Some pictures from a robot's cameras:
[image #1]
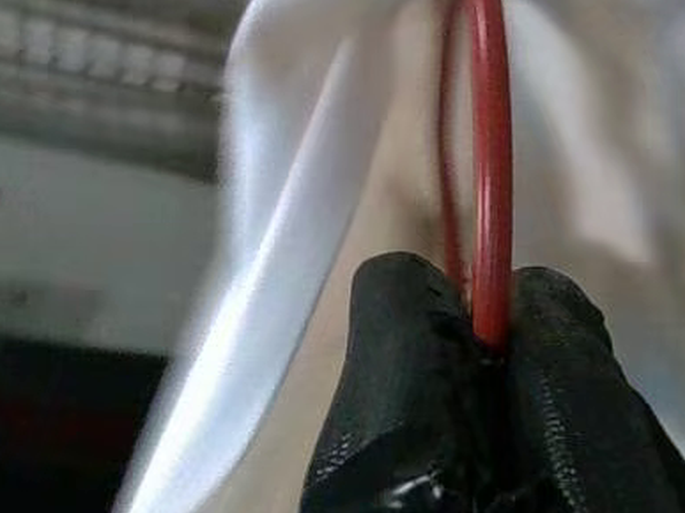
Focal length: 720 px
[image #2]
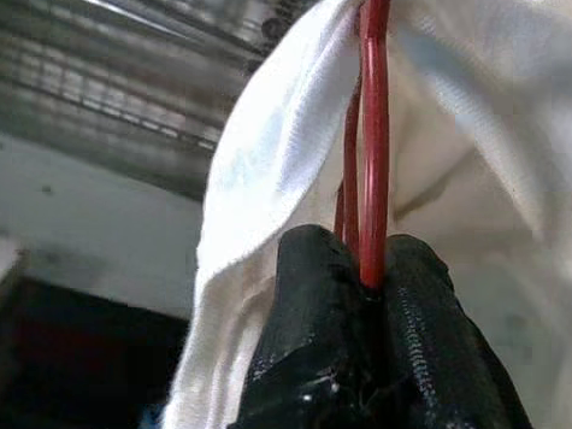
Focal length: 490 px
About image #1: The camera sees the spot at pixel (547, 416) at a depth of 64 millimeters.
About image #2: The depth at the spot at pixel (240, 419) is 63 millimeters.
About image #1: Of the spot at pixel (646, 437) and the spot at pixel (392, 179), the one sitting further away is the spot at pixel (392, 179).
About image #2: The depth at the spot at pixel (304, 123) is 106 millimeters.
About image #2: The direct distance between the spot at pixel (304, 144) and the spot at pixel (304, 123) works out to 4 millimeters.
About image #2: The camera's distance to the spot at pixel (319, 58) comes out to 102 millimeters.
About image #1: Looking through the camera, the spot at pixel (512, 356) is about 75 millimeters away.
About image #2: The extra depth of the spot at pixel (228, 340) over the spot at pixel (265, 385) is 55 millimeters.
